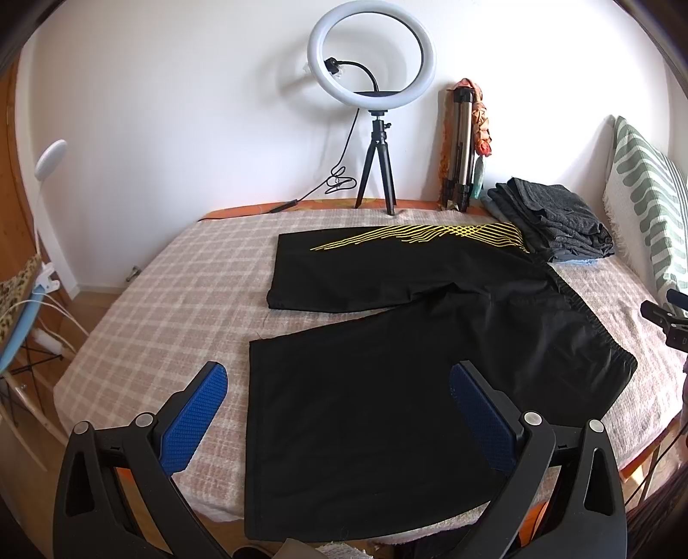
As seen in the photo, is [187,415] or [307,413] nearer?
[187,415]

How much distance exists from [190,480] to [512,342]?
1.113ft

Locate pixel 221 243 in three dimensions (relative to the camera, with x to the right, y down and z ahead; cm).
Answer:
(-23.4, -8.1, 48.9)

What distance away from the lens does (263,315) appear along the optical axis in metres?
0.313

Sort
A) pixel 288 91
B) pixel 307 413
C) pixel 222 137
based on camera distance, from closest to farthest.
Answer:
pixel 307 413 → pixel 288 91 → pixel 222 137

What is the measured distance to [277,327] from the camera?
29.5cm

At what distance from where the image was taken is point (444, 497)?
0.134 meters

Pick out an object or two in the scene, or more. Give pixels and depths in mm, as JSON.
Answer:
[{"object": "folded tripod", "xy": [460, 146], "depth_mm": 479}, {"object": "checked bed cover", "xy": [194, 293], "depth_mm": 364}]

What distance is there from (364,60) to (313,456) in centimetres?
67.8

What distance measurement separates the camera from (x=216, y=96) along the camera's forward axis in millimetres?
489

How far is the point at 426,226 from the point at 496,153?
31.7cm

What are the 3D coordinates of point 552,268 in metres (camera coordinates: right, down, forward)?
(0.359, -0.027, 0.336)

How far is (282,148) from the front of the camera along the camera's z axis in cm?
57.6

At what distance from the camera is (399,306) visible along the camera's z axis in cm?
29.7

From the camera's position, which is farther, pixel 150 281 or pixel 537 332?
pixel 150 281

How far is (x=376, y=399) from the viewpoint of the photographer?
0.211 metres

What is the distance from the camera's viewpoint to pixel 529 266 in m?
0.335

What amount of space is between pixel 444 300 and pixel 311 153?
481mm
